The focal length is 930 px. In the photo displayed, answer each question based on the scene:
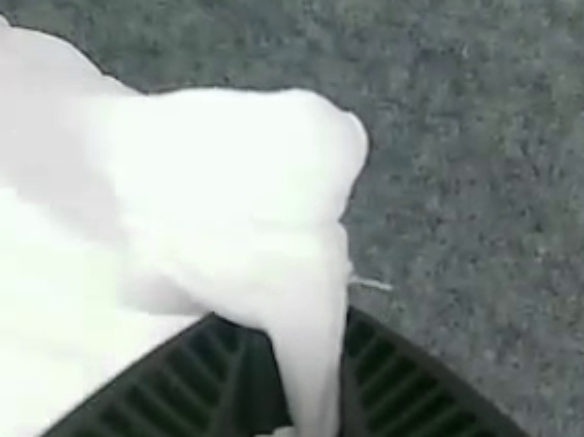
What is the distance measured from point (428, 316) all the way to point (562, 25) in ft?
0.363

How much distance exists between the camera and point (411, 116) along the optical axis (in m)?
0.299

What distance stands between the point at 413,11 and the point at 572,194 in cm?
8.4

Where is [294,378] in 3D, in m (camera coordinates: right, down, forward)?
(0.000, 0.022, 0.130)

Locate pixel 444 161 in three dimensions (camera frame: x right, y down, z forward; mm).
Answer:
(50, -19, 302)

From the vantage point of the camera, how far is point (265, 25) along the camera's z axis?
28.8cm

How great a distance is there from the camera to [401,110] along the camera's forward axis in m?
0.298

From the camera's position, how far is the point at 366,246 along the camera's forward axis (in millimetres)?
295

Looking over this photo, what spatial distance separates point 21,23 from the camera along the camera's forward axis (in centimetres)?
27.2

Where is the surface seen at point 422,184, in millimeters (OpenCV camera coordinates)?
(42, -11, 300)

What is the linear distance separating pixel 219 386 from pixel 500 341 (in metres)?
0.207

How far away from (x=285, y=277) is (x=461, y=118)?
0.590 ft

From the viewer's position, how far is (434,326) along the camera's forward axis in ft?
0.985

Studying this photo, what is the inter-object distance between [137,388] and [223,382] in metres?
0.011

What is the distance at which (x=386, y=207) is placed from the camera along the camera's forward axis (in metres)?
0.297

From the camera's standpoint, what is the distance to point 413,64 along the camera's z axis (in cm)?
29.9

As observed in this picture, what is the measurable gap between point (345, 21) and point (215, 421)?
0.677 feet

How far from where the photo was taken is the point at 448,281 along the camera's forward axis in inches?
11.89
